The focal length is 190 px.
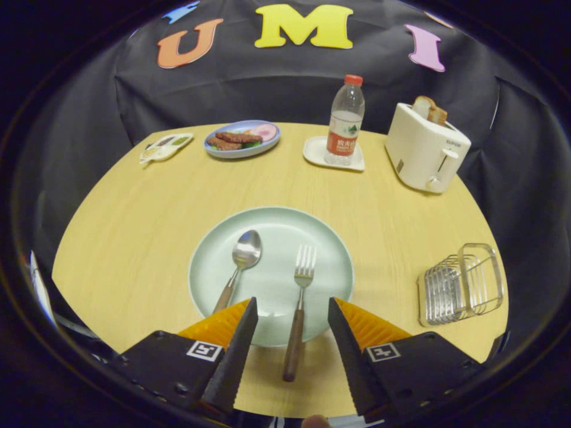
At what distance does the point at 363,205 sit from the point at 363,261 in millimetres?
127

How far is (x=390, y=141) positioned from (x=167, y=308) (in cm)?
62.2

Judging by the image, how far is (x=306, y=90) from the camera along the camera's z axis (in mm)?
554

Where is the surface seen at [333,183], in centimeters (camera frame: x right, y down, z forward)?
(9.6, -7.0, 36.9)

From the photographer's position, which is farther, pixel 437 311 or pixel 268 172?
pixel 268 172

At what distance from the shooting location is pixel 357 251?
0.258m

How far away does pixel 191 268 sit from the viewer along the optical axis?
217 millimetres

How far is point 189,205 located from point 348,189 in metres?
0.308

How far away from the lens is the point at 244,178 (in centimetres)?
38.6

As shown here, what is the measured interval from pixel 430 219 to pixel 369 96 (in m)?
0.567

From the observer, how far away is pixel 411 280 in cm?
21.5

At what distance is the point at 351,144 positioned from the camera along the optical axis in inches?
13.74

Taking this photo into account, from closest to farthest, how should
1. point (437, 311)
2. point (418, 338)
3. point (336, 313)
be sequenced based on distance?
1. point (418, 338)
2. point (336, 313)
3. point (437, 311)

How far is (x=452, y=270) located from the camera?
0.198m

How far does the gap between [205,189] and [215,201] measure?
0.049 m

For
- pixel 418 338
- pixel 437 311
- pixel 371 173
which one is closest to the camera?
pixel 418 338

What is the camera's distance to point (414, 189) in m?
0.356

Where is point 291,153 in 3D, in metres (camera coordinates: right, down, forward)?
(0.014, -0.172, 0.451)

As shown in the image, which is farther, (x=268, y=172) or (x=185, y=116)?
(x=185, y=116)

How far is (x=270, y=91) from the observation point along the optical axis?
1.877ft

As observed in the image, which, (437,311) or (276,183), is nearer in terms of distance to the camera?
(437,311)

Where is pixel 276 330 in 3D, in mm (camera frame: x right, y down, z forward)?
(-12, 153, 180)

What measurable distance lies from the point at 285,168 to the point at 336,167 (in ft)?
0.368
